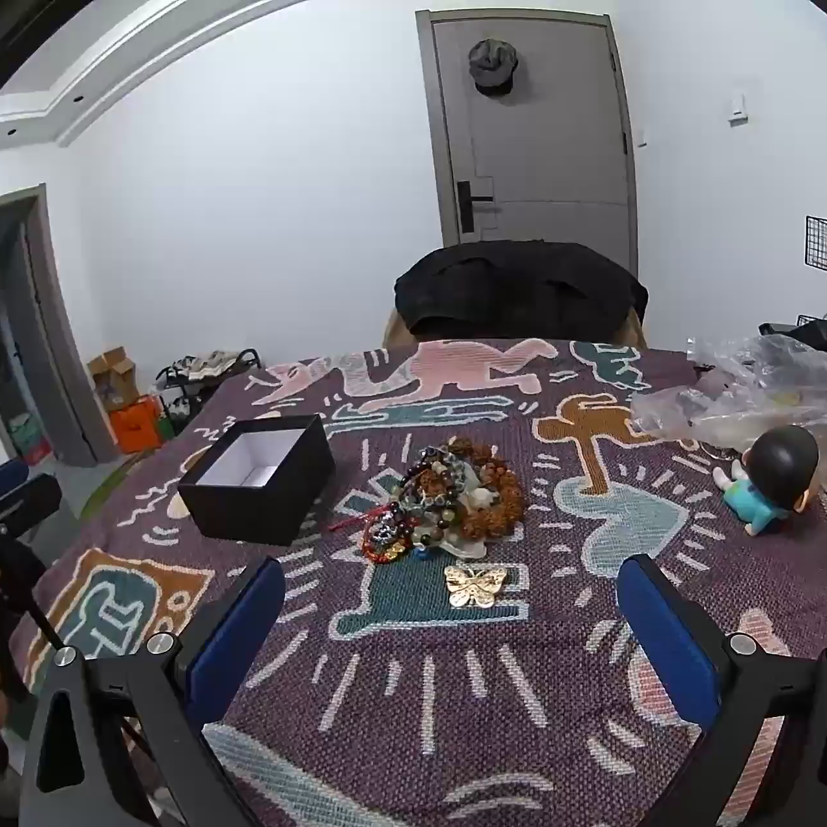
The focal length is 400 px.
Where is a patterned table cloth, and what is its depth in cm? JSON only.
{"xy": [383, 713], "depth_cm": 17.9}
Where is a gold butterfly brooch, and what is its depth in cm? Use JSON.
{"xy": [469, 588], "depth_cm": 24.8}
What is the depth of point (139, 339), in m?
1.842
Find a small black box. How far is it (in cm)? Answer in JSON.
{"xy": [261, 462], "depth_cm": 40.4}
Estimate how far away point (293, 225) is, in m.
1.557
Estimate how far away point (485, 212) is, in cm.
151.3
